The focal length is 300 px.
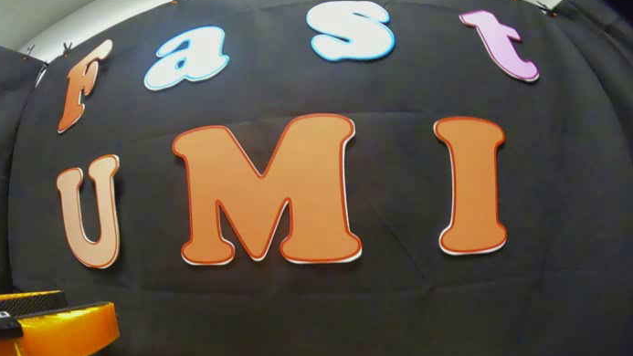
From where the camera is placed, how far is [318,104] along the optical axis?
0.573m

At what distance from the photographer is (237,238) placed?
1.769 ft

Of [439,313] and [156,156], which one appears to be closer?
[439,313]

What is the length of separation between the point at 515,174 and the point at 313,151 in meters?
0.423

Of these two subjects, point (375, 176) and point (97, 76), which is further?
point (97, 76)

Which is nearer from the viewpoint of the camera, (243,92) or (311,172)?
(311,172)

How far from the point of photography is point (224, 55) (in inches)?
24.90

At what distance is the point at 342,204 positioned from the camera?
53.2cm

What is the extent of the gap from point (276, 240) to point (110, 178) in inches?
17.53

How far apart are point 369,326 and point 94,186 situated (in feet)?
2.459

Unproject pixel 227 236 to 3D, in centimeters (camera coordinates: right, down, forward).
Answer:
(-17.2, 12.6, 54.0)

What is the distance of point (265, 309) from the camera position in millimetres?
527

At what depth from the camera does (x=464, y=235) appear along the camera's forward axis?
1.686 ft

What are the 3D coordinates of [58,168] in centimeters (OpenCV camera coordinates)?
(-74.0, -9.2, 61.8)

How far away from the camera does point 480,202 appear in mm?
517

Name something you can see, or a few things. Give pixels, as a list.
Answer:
- black cloth wall (566, 289)

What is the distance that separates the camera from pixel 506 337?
1.603 feet

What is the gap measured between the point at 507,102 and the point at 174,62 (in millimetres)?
791
